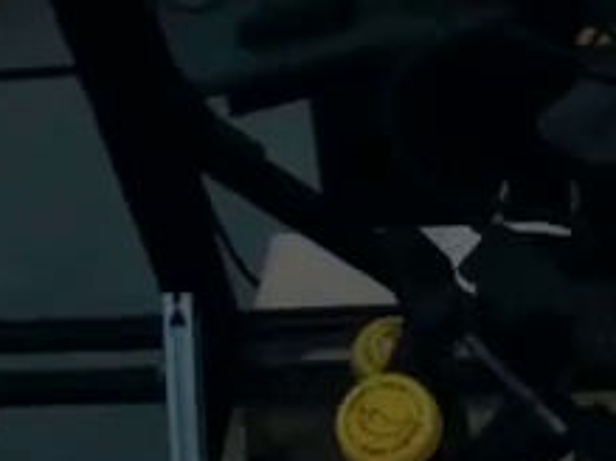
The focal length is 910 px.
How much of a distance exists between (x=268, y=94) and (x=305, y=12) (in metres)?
0.100

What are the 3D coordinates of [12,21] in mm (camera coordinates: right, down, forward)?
(-999, -705, 3323)

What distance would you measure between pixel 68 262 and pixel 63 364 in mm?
1529

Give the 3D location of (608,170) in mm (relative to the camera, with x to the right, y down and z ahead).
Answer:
(139, -28, 415)

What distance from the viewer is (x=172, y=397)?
0.607 m

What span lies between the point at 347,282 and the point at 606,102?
1.089 ft

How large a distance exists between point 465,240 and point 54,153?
81.17 inches

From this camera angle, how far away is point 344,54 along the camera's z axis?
948 mm

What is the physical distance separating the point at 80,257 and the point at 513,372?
1901 millimetres

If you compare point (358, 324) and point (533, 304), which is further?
point (358, 324)

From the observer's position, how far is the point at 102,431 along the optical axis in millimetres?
1779

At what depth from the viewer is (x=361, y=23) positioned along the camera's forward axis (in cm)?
97.7

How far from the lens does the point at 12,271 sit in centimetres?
224.3

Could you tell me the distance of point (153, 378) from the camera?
69.3 cm

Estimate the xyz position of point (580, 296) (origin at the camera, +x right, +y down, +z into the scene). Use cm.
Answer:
(13.4, 3.2, 43.5)

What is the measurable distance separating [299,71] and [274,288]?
29.6cm

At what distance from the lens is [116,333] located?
0.721 meters

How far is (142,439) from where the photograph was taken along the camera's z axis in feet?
5.732

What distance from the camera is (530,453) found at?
1.408 feet
